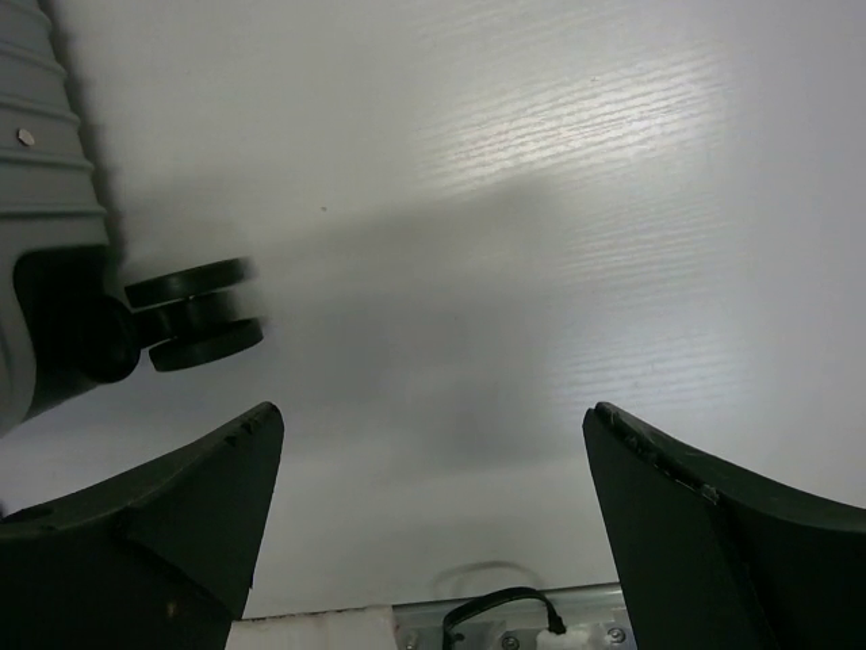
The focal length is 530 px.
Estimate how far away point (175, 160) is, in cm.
26.6
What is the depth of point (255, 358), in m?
0.289
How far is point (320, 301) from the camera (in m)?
0.276
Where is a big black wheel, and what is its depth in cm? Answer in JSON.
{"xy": [221, 341], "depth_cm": 25.2}
